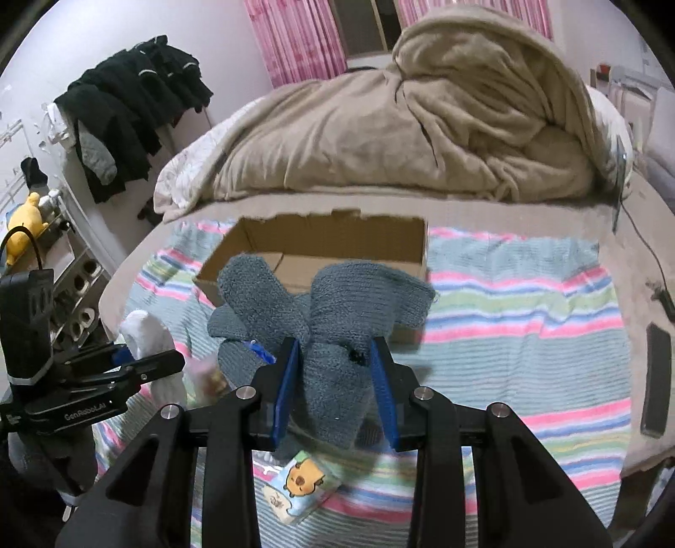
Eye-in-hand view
[request] What is the distance between the camera and the surface at x=160, y=257, in centimetres? Return JSON.
[reply] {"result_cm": 42.1}
[request] Is the surface at x=400, y=448 in front of the striped blanket at x=514, y=320, as seen from the camera? Return JSON.
[reply] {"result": true}
[request] Tell me how far it is between the surface at x=160, y=257 and the surface at x=146, y=266. [centimetres] Return JSON.
[reply] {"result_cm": 3.8}
[request] am i right that the surface at x=157, y=192 is further from camera than the surface at x=185, y=277
Return JSON.
[reply] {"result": true}
